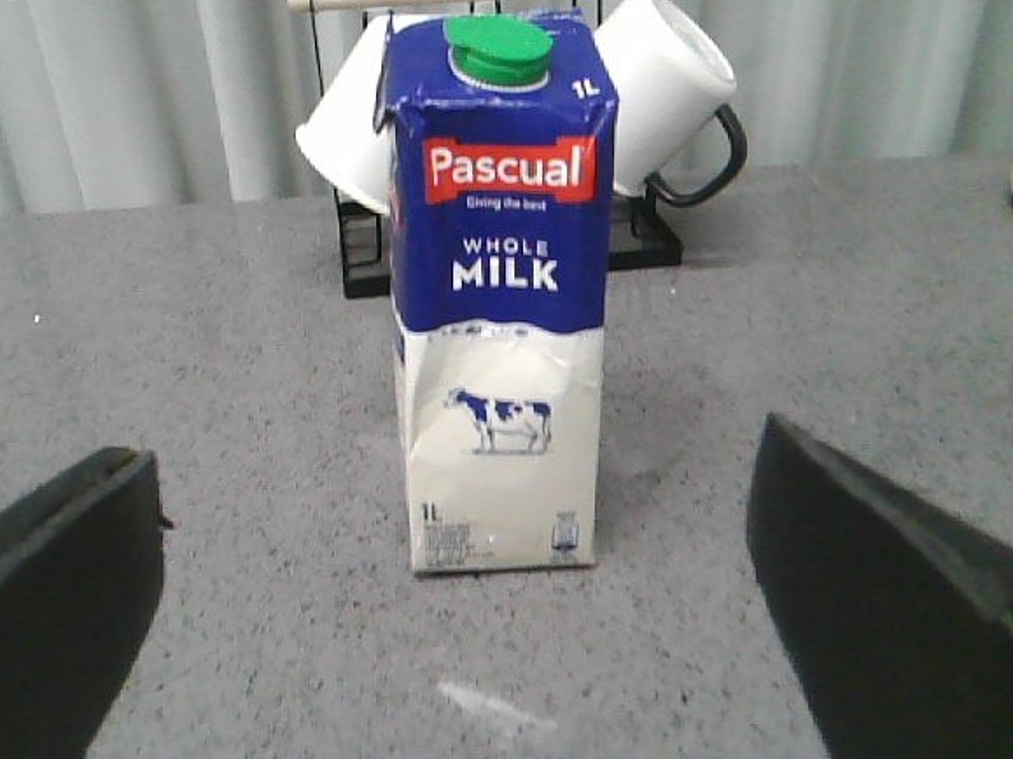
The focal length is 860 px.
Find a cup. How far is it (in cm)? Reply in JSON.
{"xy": [338, 139], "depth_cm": 47.9}
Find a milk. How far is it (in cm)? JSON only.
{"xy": [501, 168], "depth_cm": 26.8}
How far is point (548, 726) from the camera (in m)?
0.28
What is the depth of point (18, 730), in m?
0.07
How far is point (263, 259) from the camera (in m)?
0.60
